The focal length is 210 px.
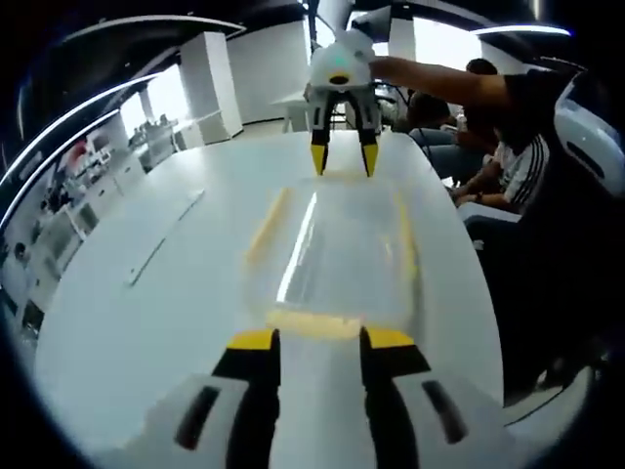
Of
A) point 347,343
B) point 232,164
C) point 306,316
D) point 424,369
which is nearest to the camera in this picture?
point 424,369

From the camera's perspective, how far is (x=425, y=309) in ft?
0.666

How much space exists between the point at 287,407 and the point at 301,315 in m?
0.107

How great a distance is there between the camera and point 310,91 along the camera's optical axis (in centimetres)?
23.4

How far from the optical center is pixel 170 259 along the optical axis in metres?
0.297

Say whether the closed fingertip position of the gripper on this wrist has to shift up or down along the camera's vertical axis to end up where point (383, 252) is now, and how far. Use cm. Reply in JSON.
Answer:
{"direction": "up", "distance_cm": 2.5}

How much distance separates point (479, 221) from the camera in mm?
412

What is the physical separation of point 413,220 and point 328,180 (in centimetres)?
19.6

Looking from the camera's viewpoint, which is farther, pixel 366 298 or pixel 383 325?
pixel 366 298

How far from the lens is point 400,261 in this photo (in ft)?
0.842

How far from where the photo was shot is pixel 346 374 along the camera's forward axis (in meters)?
0.164

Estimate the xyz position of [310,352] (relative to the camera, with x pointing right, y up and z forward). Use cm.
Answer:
(-0.6, -12.1, 18.6)

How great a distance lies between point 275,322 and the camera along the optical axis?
21.2cm

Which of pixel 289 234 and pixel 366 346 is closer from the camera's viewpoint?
pixel 366 346

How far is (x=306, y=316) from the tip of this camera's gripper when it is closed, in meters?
0.101

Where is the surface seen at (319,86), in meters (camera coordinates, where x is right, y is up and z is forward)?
(0.004, 0.179, 0.203)

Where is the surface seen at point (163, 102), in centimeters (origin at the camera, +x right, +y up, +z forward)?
(-363.5, 313.5, 308.3)

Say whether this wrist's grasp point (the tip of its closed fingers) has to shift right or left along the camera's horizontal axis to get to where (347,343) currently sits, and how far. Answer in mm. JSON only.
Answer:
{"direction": "right", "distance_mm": 34}

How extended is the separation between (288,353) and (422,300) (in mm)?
163

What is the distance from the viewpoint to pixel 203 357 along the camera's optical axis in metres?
0.180

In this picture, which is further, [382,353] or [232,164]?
[232,164]

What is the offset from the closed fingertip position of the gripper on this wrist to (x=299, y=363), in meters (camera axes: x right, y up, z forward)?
(-0.015, -0.080, 0.052)

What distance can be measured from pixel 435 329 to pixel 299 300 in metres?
0.162

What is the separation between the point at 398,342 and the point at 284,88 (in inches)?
201.16

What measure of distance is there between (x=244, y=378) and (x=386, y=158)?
0.537m

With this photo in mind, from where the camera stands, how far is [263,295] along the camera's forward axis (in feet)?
0.787

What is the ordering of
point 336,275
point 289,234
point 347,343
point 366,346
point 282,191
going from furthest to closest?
point 282,191 > point 289,234 > point 336,275 > point 347,343 > point 366,346
